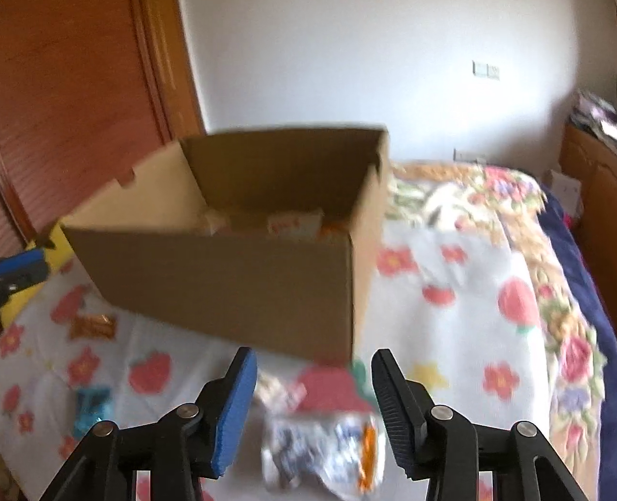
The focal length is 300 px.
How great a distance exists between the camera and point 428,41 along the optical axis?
1.281m

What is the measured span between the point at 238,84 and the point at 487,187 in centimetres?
169.0

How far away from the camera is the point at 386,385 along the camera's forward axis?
0.087 meters

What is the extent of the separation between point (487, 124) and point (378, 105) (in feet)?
2.244

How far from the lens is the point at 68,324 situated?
0.923 ft

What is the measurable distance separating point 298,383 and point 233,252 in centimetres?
11.4

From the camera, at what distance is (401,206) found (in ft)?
2.933

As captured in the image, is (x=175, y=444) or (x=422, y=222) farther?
(x=422, y=222)

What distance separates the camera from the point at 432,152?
67.31 inches

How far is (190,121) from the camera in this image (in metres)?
1.855

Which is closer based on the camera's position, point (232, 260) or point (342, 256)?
point (342, 256)

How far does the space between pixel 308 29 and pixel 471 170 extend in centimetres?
128.6

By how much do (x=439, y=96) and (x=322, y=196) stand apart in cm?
157.7

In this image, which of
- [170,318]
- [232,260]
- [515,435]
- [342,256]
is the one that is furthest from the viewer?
[170,318]

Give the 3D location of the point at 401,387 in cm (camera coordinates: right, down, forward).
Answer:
(2.9, 4.1, 8.1)

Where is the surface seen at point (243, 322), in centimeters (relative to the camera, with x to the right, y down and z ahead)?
(-4.9, 5.3, 21.5)

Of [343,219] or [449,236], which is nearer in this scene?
[449,236]

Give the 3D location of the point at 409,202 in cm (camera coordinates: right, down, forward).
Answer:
(32.0, -15.6, 90.2)

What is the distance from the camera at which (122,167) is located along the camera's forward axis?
871mm

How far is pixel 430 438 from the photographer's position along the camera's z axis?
62mm

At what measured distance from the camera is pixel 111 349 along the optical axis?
0.247 meters

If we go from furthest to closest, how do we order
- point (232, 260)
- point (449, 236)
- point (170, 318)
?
point (449, 236) → point (170, 318) → point (232, 260)

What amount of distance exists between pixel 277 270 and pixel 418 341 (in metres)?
0.140
